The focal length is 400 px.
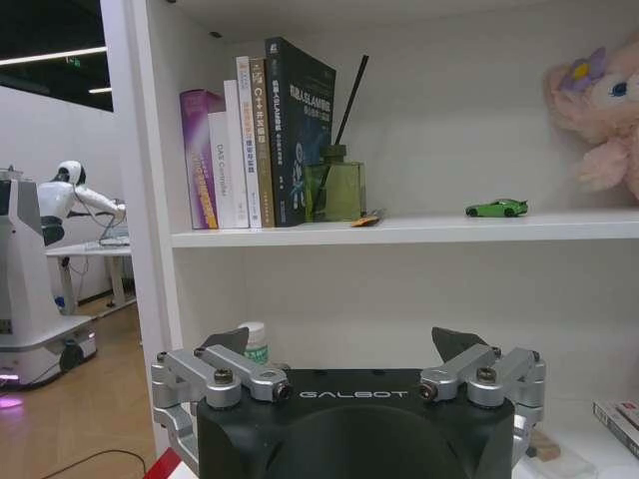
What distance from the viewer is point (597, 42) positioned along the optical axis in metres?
0.611

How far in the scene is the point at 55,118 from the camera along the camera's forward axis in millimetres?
3921

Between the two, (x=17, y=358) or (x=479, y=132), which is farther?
(x=17, y=358)

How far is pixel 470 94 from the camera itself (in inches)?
25.99

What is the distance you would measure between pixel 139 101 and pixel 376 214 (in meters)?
0.555

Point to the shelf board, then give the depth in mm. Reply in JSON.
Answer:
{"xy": [420, 230], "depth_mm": 479}

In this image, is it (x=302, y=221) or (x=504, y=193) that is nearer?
(x=302, y=221)

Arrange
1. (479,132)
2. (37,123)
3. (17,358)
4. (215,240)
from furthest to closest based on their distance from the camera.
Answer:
(37,123) → (17,358) → (479,132) → (215,240)

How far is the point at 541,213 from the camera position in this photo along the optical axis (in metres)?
0.600

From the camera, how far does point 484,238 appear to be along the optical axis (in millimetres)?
463

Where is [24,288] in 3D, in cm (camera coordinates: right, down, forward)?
(-176.5, 27.2, 232.8)

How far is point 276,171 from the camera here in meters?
0.558

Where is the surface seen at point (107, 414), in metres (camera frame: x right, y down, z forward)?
(-1.135, 0.912, 2.077)

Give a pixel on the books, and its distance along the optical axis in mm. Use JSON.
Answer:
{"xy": [255, 139], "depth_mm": 557}

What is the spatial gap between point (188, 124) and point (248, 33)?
0.229m

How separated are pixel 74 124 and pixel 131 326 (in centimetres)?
230.6

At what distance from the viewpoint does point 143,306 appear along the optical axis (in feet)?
2.819

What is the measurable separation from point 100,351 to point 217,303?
2738 mm

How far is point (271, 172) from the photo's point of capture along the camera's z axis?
560 millimetres

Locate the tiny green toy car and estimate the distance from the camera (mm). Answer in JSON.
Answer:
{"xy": [497, 207], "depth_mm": 546}
